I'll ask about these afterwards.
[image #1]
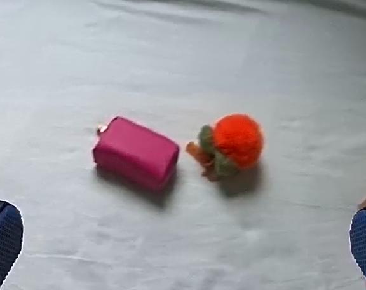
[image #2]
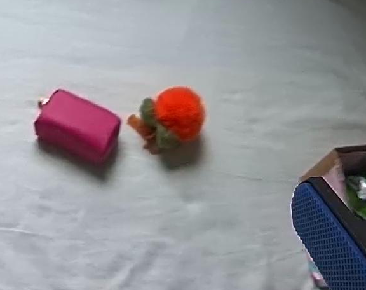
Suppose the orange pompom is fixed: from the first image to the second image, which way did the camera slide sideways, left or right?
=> right
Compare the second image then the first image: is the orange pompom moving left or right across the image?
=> right
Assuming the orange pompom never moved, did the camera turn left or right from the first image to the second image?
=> right
